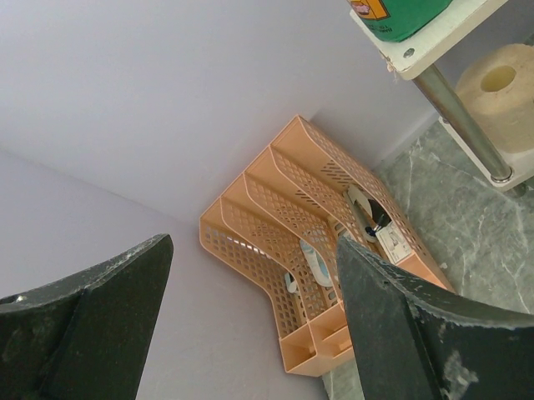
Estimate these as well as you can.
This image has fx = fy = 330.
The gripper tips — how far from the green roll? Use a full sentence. The straight-line distance between the gripper tips and the green roll is 11.9 in.
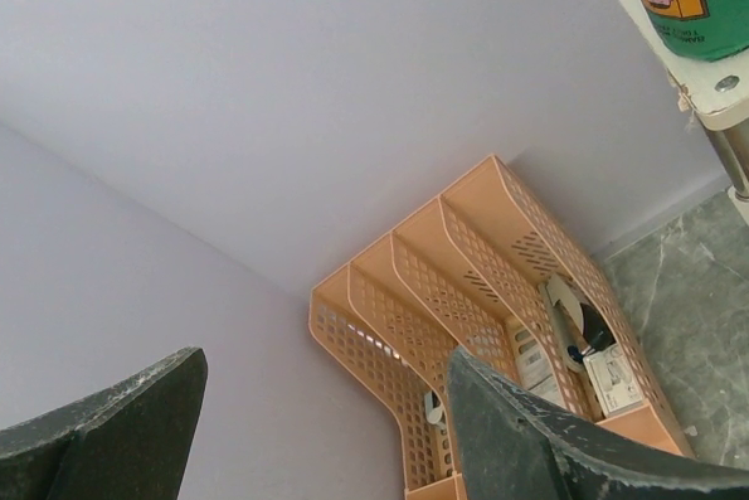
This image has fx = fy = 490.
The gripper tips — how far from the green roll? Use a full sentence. The straight-line distance between the gripper tips and the green roll is 12.4 in.
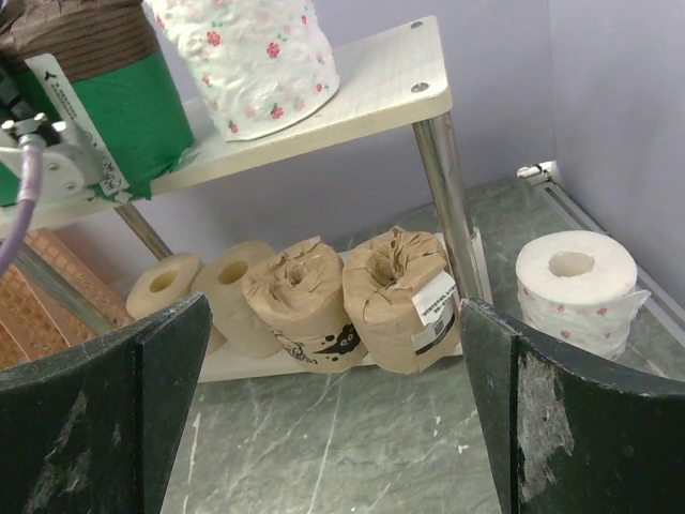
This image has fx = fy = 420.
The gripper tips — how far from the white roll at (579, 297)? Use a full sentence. The straight-line distance between the gripper tips and the white roll at (579, 297) is 13.2 in.
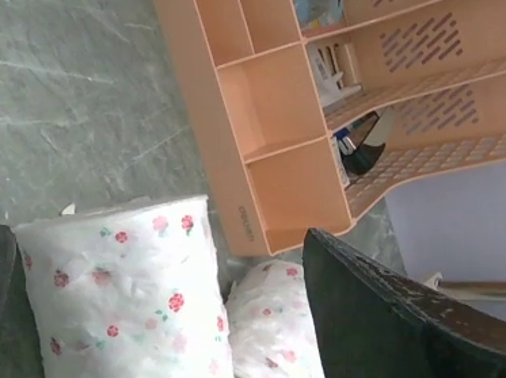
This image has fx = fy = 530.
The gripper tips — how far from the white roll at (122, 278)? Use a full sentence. The straight-line distance between the gripper tips and the white roll at (122, 278) is 4.9 in.
